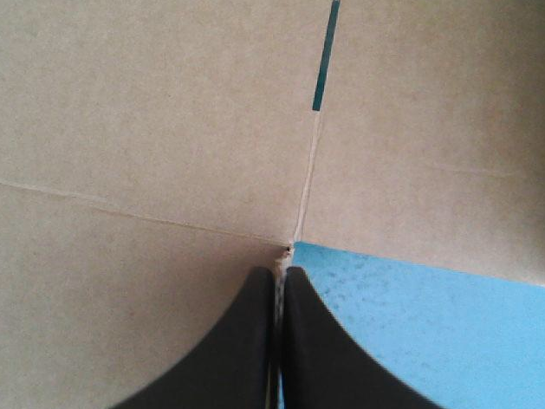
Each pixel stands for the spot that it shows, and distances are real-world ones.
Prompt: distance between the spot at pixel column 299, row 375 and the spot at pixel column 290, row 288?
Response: Looks like 3.3 centimetres.

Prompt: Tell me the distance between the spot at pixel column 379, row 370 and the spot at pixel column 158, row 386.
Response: About 3.6 centimetres, straight-line.

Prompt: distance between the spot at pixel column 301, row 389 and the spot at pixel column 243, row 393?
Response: roughly 0.9 centimetres

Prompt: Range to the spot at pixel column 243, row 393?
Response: Around 6.5 centimetres.

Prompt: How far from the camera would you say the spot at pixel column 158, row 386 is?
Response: Roughly 6.7 centimetres.

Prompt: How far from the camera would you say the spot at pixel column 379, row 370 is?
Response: That's 7.4 centimetres.

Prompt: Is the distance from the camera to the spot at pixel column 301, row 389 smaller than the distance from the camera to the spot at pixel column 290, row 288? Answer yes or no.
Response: yes

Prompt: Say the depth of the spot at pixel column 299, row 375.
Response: Estimated at 7.3 centimetres.

